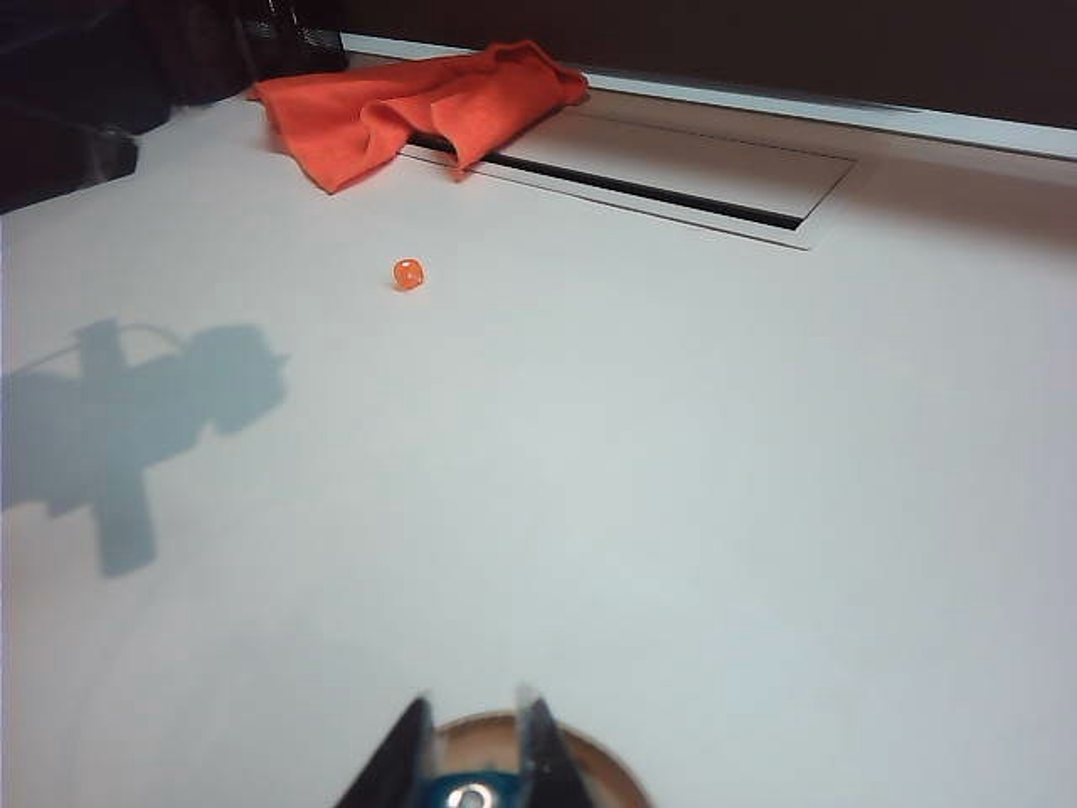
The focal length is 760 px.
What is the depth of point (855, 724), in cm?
21.5
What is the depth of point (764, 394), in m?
0.319
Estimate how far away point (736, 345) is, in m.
0.345
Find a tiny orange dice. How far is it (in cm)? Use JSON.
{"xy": [409, 276], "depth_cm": 40.5}
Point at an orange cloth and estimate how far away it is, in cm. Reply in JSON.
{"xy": [342, 125], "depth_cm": 56.6}
